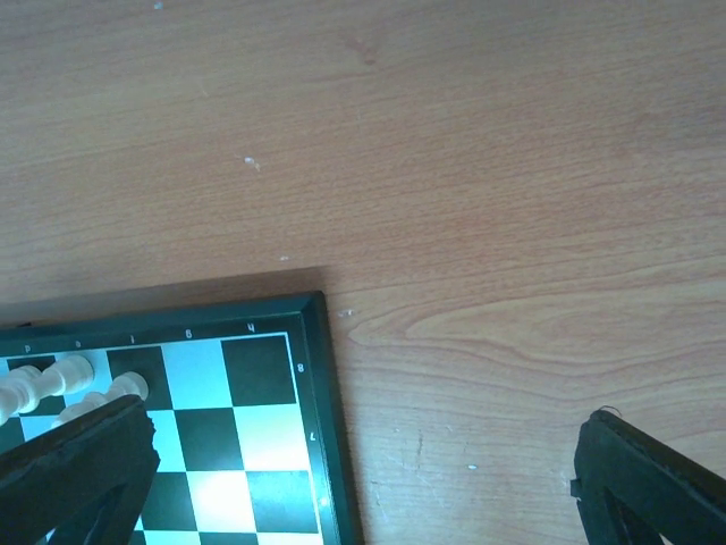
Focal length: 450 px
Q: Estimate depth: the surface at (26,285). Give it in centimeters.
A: 24.1
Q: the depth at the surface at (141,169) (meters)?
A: 0.216
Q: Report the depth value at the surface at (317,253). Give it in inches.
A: 8.0
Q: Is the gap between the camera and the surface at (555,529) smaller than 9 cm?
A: Nope.
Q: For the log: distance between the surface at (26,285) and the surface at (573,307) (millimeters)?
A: 277
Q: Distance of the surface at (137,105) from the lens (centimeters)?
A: 21.2
